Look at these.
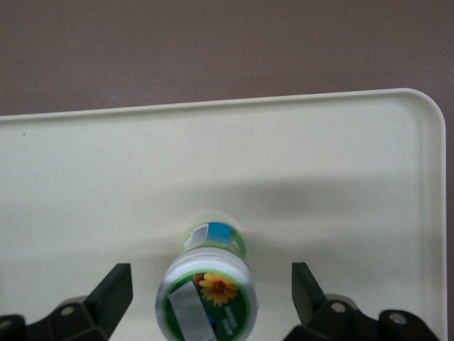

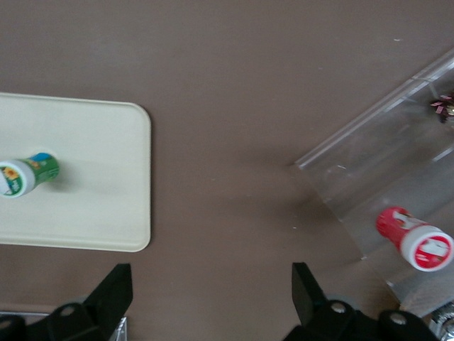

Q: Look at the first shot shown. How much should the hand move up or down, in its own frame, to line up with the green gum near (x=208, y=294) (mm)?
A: 9 down
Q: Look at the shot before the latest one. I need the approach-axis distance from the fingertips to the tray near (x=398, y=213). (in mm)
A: 73
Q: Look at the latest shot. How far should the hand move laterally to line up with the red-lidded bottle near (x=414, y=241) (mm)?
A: 230 right
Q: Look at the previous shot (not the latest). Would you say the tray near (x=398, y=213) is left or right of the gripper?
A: right
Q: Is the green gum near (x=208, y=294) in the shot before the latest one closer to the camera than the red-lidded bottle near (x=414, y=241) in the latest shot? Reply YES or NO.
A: YES.
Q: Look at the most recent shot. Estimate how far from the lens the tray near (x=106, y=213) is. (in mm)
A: 490
